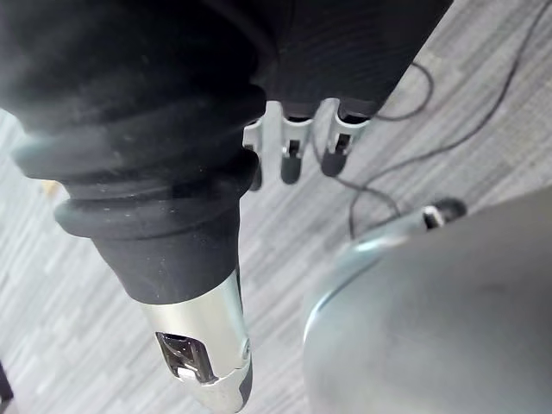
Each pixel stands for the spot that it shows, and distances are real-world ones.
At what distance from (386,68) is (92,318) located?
92.4 centimetres

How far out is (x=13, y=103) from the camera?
0.147 feet

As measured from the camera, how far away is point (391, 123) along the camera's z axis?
0.478m

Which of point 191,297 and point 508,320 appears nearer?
point 191,297

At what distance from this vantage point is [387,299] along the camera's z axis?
6.29 inches

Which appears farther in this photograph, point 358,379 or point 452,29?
point 452,29

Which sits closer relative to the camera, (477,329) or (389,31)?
(389,31)

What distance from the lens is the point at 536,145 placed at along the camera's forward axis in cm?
38.9

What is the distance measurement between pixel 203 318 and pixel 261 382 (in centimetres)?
57.0

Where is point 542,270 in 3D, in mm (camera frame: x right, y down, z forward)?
(109, 21, 102)

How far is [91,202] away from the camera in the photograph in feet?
0.182

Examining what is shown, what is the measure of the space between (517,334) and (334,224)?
16.03 inches

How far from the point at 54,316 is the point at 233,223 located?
1.033 metres

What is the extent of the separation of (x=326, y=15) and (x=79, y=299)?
0.955 m

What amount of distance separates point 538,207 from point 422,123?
15.06 inches

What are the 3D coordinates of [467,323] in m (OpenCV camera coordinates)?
(0.085, 0.045, 0.110)

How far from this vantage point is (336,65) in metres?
0.079

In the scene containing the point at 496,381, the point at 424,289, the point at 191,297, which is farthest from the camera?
the point at 424,289

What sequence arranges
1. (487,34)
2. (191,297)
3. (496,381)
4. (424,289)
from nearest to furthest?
(191,297), (496,381), (424,289), (487,34)

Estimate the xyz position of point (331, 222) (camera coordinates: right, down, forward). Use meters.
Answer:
(0.121, 0.010, 0.502)

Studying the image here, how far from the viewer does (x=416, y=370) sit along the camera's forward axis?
0.390 ft

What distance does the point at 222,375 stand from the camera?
0.267ft

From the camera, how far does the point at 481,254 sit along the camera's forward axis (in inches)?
5.12
